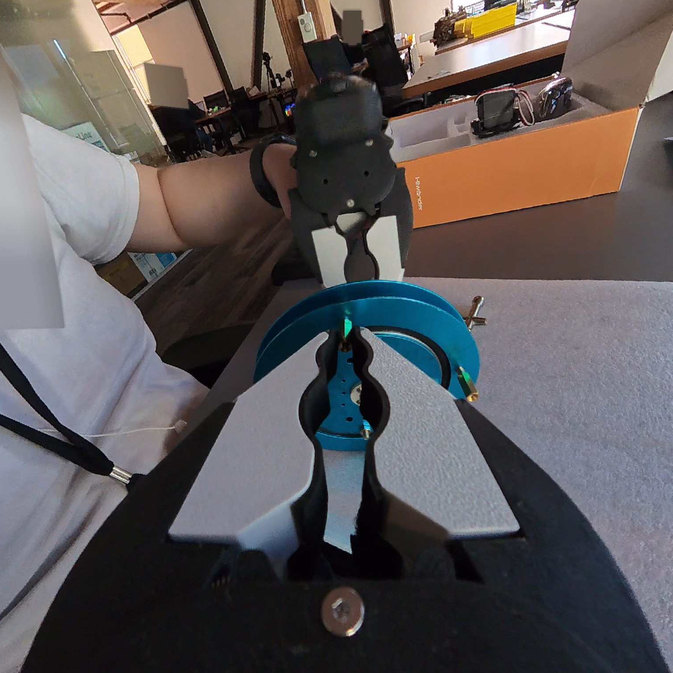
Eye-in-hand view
Which of the white shirt at pixel 40,421 and the open orange box at pixel 522,169 is at the greater distance from the camera?
open orange box
Tell me how far it is between the white shirt at pixel 40,421 and the white foam mat at pixel 591,398. Answer in centimeters.
36.8
Is the white foam mat at pixel 591,398 set back farther from the camera than the grey table at pixel 568,242?
no
I want to know how far the surface at 268,571 is from the camera. Answer in centimeters.
5.5
Tell me the distance from the viewpoint to the surface at 286,514. Answer in centimeters.
6.6
Checking: how far is the surface at 659,10 from my camera right now in centimeters?
55.4
Please report the distance between the lens and the surface at 114,164. Answer in centimeters.
41.2
Estimate how far from the lens the surface at 29,59 is. Answer in centimeters.
235.1
